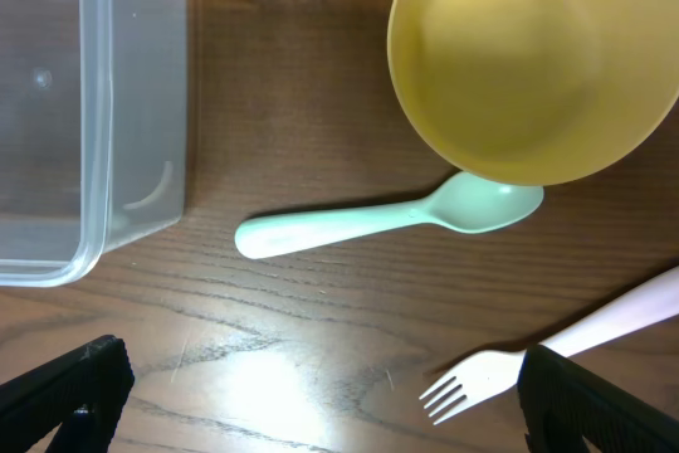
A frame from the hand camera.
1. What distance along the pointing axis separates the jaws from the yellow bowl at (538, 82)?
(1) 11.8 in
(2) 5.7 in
(2)
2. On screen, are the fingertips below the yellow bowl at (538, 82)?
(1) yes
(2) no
(1)
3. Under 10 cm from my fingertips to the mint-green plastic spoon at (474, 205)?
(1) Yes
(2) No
(2)
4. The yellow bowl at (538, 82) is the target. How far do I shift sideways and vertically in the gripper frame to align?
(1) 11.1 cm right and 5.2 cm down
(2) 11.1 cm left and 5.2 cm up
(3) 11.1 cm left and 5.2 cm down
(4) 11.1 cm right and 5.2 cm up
(4)
